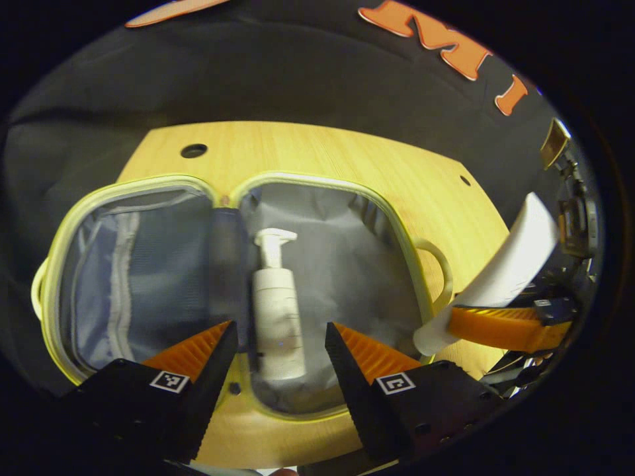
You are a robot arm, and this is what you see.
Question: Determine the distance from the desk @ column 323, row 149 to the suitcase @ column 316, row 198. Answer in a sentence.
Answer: Between the desk @ column 323, row 149 and the suitcase @ column 316, row 198, the distance is 240 millimetres.

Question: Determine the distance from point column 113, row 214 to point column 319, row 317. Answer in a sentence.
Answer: Between point column 113, row 214 and point column 319, row 317, the distance is 291 millimetres.

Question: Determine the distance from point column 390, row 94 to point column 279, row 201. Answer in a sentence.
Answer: Between point column 390, row 94 and point column 279, row 201, the distance is 477 millimetres.

